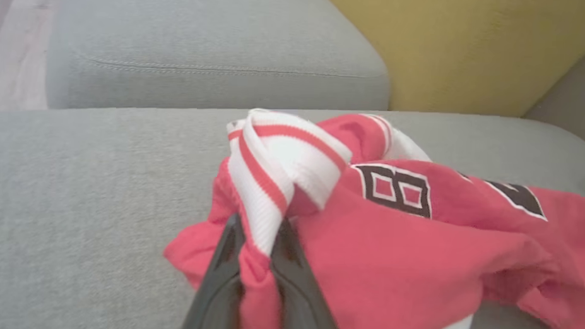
How far away from the viewer does the point at (489,175) sit?
[A] 34.3 centimetres [B] 8.7 centimetres [C] 67.9 centimetres [D] 17.3 centimetres
A

i need the depth for the point at (575,204)
[A] 53.7 centimetres [B] 11.8 centimetres [C] 114.7 centimetres [D] 25.1 centimetres
D

Checking: how far is the point at (151,219) from my camera right now?
[A] 30.2 centimetres [B] 18.7 centimetres [C] 48.7 centimetres
B

